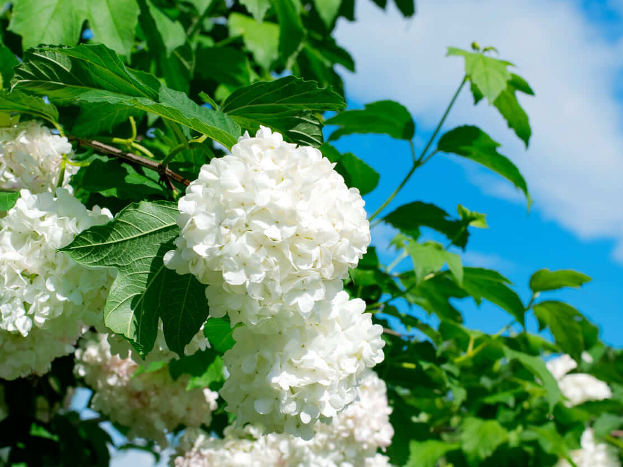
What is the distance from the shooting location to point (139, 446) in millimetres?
3555

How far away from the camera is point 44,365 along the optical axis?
5.09ft

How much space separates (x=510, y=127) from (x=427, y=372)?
3.24 feet

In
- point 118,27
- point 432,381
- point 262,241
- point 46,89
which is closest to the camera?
point 262,241

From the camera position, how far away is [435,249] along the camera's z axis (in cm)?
189

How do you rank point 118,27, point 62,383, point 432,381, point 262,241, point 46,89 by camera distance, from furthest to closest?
point 62,383 → point 432,381 → point 118,27 → point 46,89 → point 262,241

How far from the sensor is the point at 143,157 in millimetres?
1425

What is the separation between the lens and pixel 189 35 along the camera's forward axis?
2407 millimetres

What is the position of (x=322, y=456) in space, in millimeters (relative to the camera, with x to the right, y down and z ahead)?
(36, 752, 1991)

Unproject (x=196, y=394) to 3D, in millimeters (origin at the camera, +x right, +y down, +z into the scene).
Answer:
(-441, 616, 2268)

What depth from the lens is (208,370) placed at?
196 cm

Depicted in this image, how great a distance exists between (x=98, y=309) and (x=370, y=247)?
989 millimetres

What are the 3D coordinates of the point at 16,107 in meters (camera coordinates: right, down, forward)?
(-0.69, -0.29, 1.38)

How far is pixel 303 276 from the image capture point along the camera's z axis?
3.35 ft

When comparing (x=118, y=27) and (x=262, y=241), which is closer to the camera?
(x=262, y=241)

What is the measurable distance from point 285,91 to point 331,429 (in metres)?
1.26

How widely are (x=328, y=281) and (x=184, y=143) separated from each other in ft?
1.55

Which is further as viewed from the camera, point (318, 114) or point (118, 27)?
point (318, 114)

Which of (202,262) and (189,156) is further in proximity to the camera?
(189,156)

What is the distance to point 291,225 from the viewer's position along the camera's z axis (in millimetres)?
1024

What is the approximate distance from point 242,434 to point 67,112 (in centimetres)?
125

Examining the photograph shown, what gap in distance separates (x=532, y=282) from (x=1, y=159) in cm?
189

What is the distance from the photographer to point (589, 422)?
4.19 metres
